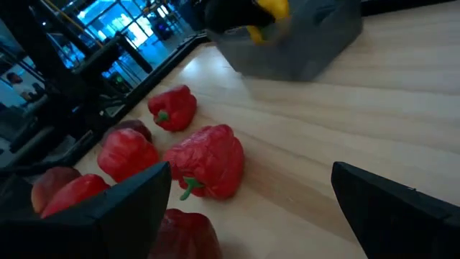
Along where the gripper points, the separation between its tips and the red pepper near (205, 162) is 8.6 cm.
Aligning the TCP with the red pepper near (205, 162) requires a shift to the left.
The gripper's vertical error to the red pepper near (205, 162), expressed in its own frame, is 4.1 cm down.
